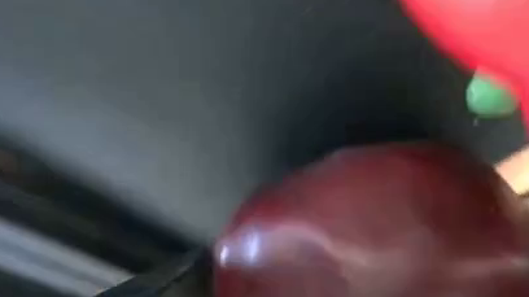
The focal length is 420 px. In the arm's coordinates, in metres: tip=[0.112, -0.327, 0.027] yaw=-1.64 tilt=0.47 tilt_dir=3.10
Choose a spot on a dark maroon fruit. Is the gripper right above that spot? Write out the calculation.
Dark maroon fruit: at (383, 273)
Where the gripper would land: (366, 264)
Offset right in the picture ≈ 0.000 m
Offset up in the picture ≈ 0.024 m (measured parallel to the ground, though from here the point appears below the landing spot)
Picture right, in the arm's axes = (cos(yaw), sin(yaw)) = (cos(-1.64), sin(-1.64)) = (-0.069, -0.998)
Picture up, in the arm's axes = (-sin(yaw), cos(yaw)) = (0.998, -0.069)
Move = offset right × picture right + offset up × picture up = 0.000 × (-0.069, -0.998) + 0.024 × (0.998, -0.069) = (0.024, -0.002) m
New position = tip + move = (0.112, -0.327) + (0.024, -0.002) = (0.136, -0.329) m
Distance to move = √(0.024² + (-0.002)²) = 0.024 m
Lined up (within 0.02 m)? 0.024 ≥ 0.02, so no
